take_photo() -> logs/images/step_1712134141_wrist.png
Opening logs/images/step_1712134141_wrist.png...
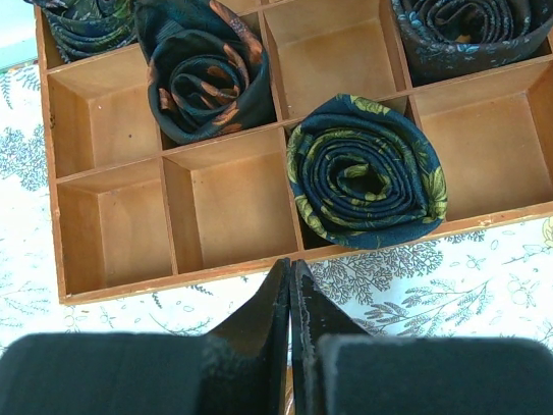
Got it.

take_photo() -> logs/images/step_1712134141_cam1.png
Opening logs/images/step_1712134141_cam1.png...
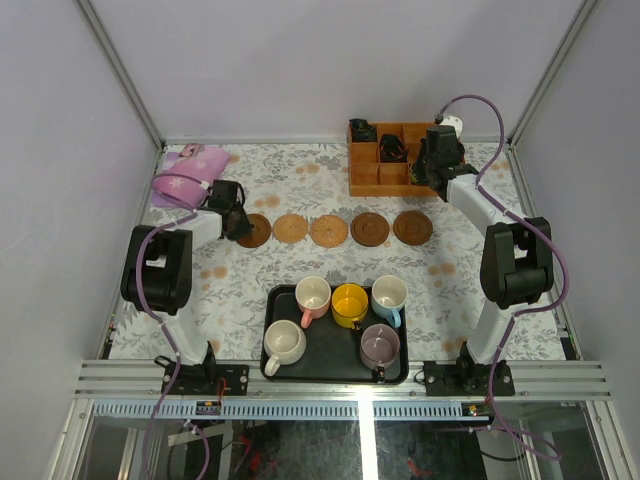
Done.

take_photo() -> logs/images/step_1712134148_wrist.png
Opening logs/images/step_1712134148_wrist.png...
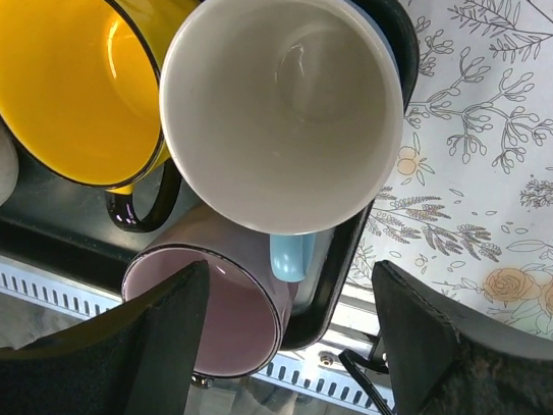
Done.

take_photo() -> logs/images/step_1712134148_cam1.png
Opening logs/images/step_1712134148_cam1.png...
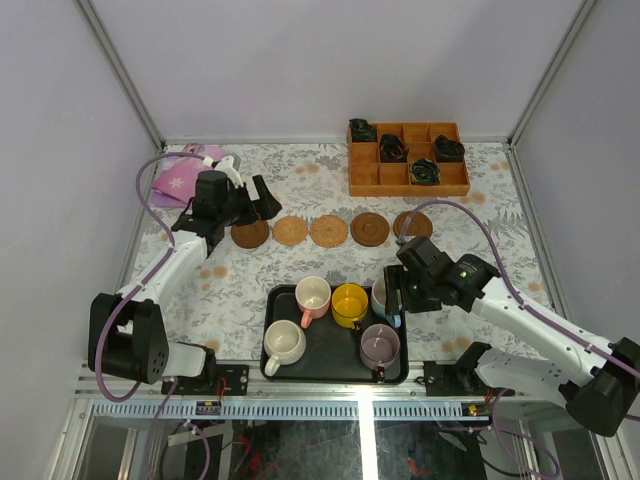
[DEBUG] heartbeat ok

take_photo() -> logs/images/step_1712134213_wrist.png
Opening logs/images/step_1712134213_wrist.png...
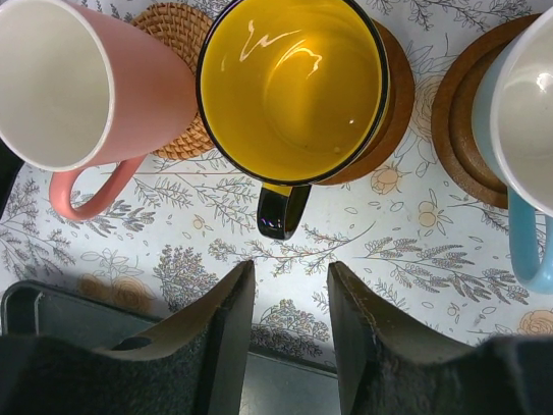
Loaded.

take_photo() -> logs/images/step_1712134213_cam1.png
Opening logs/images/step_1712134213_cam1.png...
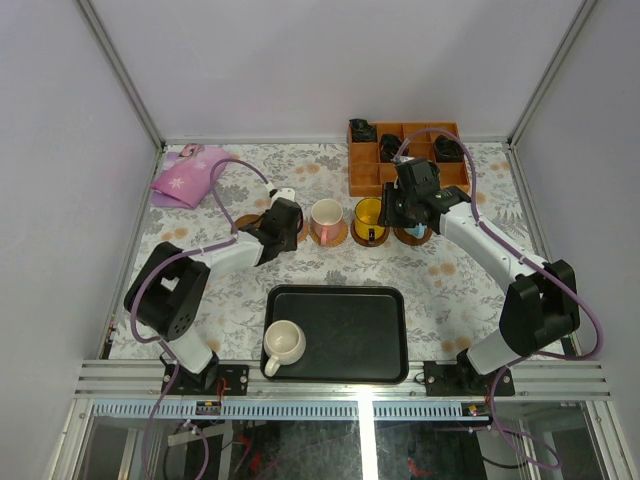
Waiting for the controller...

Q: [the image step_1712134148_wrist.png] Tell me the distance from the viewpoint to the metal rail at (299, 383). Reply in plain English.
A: Roughly 13.3 inches from the viewpoint.
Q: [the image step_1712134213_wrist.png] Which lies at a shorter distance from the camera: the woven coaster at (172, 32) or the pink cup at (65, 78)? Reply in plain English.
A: The pink cup, it seems.
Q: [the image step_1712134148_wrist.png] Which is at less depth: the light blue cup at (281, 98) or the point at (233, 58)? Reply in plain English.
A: Looks like the point at (233, 58).
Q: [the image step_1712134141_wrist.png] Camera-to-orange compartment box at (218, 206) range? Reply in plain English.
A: 12.0 inches from the camera.
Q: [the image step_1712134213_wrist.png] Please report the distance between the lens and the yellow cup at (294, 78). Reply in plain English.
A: 10.1 inches from the camera.
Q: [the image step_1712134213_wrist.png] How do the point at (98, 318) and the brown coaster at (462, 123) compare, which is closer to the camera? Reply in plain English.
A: Going with the brown coaster at (462, 123).
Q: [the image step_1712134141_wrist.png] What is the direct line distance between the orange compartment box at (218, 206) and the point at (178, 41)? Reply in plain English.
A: Roughly 4.6 inches.
